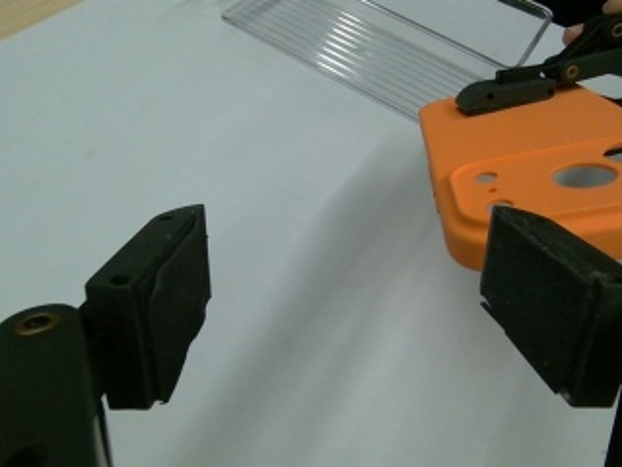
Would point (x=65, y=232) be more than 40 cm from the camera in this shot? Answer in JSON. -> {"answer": false}
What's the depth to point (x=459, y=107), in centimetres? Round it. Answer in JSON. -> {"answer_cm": 20}
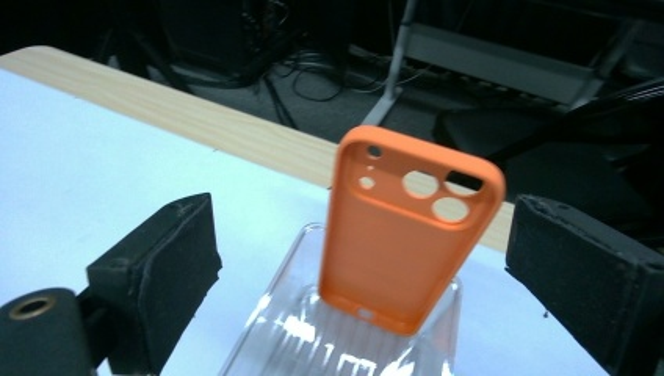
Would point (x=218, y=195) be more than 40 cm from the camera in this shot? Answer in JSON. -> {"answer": false}
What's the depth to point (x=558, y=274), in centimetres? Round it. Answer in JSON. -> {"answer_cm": 8}
